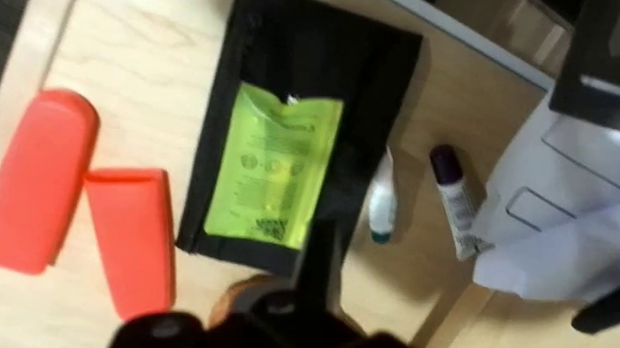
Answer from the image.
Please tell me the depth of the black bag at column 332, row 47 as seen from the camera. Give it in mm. It's roughly 353mm from the lens.
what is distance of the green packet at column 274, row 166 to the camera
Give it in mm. Roughly 379mm from the viewpoint.
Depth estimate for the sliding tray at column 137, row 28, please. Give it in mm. Depth: 365mm.
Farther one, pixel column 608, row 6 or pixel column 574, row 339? Looks like pixel column 574, row 339.
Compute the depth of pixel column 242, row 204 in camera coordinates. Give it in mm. The camera is 387mm from pixel column 242, row 204.
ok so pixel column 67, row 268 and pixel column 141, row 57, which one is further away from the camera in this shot I'd go with pixel column 67, row 268.
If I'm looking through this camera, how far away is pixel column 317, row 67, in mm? Roughly 357mm.
